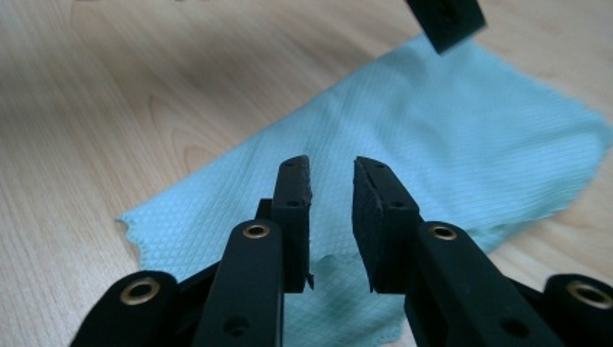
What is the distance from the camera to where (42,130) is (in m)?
0.163

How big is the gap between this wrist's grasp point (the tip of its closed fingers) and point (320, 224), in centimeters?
3.3

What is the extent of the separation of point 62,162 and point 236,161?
8.4cm

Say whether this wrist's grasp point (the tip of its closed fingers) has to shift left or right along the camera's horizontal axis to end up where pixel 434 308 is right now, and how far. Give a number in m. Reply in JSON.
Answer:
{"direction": "right", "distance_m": 0.017}

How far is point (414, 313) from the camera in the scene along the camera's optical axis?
71 mm

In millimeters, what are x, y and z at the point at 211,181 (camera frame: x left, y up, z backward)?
(45, -4, -150)

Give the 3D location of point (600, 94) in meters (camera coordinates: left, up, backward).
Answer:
(-0.193, 0.051, -0.205)

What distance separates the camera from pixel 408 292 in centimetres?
7.4

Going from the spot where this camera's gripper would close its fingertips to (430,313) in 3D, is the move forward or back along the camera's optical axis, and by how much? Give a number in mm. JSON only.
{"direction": "back", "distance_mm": 48}

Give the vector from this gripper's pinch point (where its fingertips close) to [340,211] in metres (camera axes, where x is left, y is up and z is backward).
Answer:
(-0.007, -0.011, -0.032)

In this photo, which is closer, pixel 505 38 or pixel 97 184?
pixel 97 184

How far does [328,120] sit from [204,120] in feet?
0.225

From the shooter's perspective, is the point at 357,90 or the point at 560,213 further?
the point at 357,90

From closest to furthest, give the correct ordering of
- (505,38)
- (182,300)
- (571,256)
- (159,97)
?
1. (182,300)
2. (571,256)
3. (159,97)
4. (505,38)

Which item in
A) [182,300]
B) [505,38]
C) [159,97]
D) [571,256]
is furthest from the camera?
[505,38]

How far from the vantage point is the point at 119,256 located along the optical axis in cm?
12.9

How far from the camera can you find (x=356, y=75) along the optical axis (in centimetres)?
19.8

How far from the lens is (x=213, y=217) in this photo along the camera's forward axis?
14.0cm

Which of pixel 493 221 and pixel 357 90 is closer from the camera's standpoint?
pixel 493 221

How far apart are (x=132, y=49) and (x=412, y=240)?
21.3 centimetres

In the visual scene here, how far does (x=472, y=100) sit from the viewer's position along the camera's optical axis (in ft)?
0.637

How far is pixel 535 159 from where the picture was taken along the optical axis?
170 mm

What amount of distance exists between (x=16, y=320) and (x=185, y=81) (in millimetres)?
137

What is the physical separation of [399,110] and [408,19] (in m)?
0.104

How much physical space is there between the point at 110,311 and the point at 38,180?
0.440ft

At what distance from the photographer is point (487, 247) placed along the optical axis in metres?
0.139

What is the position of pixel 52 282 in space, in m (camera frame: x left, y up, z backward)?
(0.099, -0.043, -0.122)
